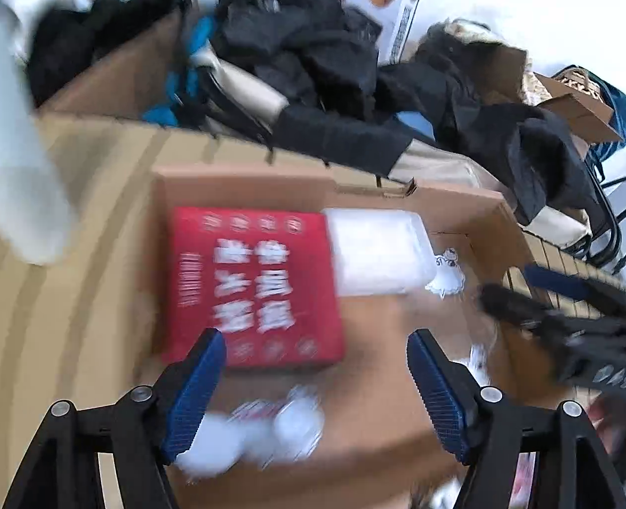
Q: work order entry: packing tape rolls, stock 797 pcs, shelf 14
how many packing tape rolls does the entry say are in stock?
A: 797 pcs
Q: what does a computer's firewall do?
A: it filters network traffic to block unwanted connections
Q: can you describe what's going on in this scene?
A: a gripper with dark jaws and blue pads is held over an open cardboard box on a striped surface. inside the box are a red package with white characters, a whitish translucent block and some small white items. behind it there's a messy pile of dark fabric or bags, and another dark mechanical part pokes in from the right.
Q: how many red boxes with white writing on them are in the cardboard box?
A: just one
Q: What's the camera depth reading for point (358, 155) in m?
A: It's 0.363 meters away.
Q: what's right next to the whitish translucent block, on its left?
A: the red package with white characters
Q: Compare the depth of point (352, 248) and point (507, 209); which is closer to the camera?
A: Point (352, 248).
